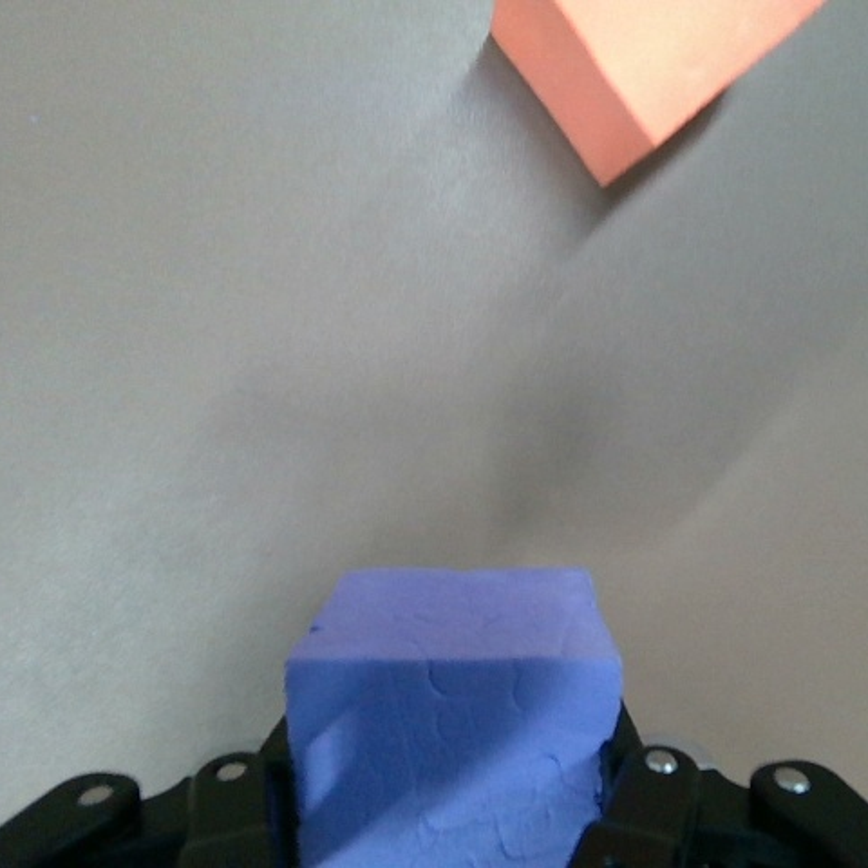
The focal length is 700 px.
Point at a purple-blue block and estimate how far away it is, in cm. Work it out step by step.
Position in the image: (454, 697)
Opposite edges: (288, 717), (615, 717)
Apparent size = 615 − 288 = 327 px
Physical size ≈ 5.6 cm
Depth = focal length × physical size ÷ apparent size = 700 × 5.6 ÷ 327 = 12.0 cm
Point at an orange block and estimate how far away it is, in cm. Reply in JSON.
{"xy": [622, 71], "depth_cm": 17.6}
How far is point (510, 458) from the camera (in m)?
0.254
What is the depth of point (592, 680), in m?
0.120
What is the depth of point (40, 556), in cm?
24.6
